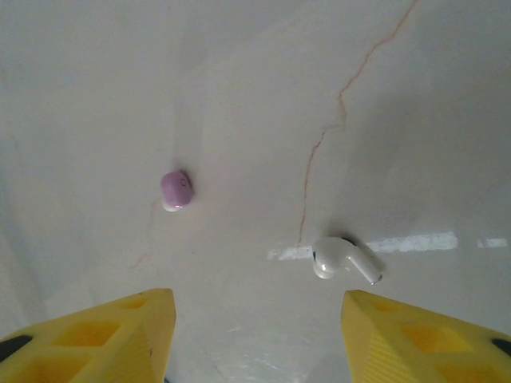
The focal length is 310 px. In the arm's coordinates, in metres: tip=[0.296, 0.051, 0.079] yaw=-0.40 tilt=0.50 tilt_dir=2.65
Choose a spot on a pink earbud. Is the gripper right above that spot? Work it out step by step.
Pink earbud: pixel (176, 190)
Where the gripper would land: (326, 213)
Error right in the image ≈ -0.083 m
Error up in the image ≈ -0.002 m
Image right, in the arm's axes = (cos(yaw), sin(yaw)) = (cos(-0.40), sin(-0.40)) = (0.921, -0.389)
Image up, in the arm's axes = (-sin(yaw), cos(yaw)) = (0.389, 0.921)
Move = error right × image right + error up × image up = -0.083 × (0.921, -0.389) + (-0.002) × (0.389, 0.921) = (-0.077, 0.030) m
New position = tip + move = (0.296, 0.051) + (-0.077, 0.030) = (0.219, 0.081) m
Length of the move = √((-0.077)² + 0.030²) = 0.083 m
Lined up (within 0.02 m)? 0.083 ≥ 0.02, so no
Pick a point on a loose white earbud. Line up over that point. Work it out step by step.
Loose white earbud: pixel (343, 259)
Where the gripper would land: (326, 213)
Error right in the image ≈ 0.011 m
Error up in the image ≈ -0.019 m
Image right, in the arm's axes = (cos(yaw), sin(yaw)) = (cos(-0.40), sin(-0.40)) = (0.921, -0.389)
Image up, in the arm's axes = (-sin(yaw), cos(yaw)) = (0.389, 0.921)
Move = error right × image right + error up × image up = 0.011 × (0.921, -0.389) + (-0.019) × (0.389, 0.921) = (0.003, -0.022) m
New position = tip + move = (0.296, 0.051) + (0.003, -0.022) = (0.299, 0.029) m
Length of the move = √(0.003² + (-0.022)²) = 0.022 m
Lined up before moving (within 0.02 m)? 0.022 ≥ 0.02, so no
